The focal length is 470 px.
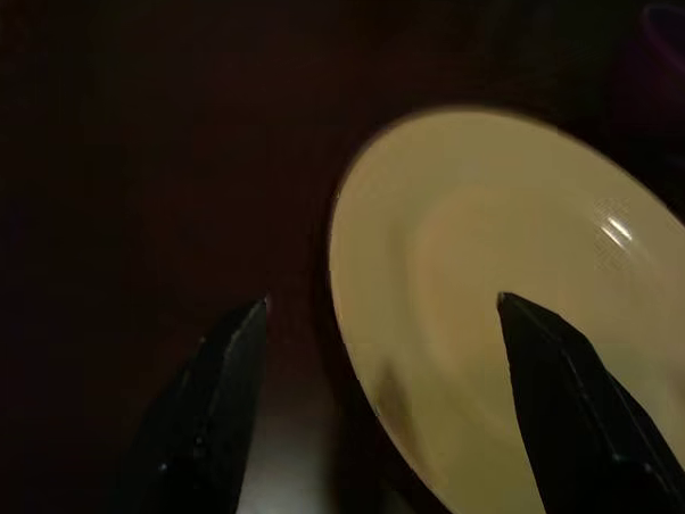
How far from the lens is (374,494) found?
0.469ft

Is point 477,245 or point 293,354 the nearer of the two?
point 293,354

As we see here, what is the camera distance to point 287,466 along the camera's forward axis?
142 millimetres

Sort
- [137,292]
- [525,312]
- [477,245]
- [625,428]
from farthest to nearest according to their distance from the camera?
1. [477,245]
2. [137,292]
3. [525,312]
4. [625,428]

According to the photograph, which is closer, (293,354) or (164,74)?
(293,354)

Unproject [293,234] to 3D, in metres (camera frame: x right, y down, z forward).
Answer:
(-0.019, -0.009, 0.184)

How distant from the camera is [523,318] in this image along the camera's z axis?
0.096 m

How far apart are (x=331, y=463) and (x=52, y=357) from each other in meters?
0.091

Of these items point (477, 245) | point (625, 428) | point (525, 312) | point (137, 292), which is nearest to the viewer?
point (625, 428)

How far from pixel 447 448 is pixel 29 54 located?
239mm

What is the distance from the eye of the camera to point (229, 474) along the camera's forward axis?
0.077 meters

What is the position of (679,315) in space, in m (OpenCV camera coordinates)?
(0.161, 0.028, 0.221)

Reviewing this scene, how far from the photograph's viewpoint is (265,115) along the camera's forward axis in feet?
0.717

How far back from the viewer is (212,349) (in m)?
0.084

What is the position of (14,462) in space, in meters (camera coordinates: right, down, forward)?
(-0.089, 0.056, 0.126)

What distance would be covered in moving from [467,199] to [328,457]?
0.132 metres

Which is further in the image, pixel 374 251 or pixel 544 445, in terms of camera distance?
pixel 374 251

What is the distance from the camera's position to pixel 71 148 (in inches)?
7.20

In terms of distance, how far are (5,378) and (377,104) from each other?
0.199 m

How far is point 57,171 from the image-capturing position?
17.6 centimetres

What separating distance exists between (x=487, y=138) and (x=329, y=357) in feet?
0.469

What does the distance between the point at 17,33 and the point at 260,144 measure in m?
0.126

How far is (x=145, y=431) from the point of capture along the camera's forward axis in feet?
0.231
